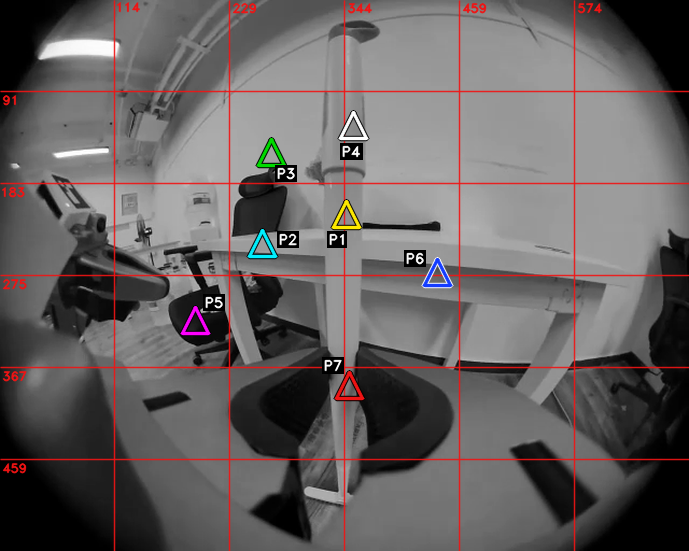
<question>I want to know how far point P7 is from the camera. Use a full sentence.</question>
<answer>The camera is separated from point P7 by 106 mm.</answer>
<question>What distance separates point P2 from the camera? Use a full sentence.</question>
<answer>Judging by eye, point P2 is 248 mm from the camera.</answer>
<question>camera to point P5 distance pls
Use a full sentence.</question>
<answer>From the lens, point P5 is about 527 mm away.</answer>
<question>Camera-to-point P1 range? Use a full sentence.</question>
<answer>From the lens, point P1 is about 87 mm away.</answer>
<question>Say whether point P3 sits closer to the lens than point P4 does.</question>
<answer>No.</answer>
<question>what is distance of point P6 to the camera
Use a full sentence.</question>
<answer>The distance between the lens and point P6 is 169 mm.</answer>
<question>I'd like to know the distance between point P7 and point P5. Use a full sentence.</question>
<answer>Point P7 and point P5 are 767 mm apart.</answer>
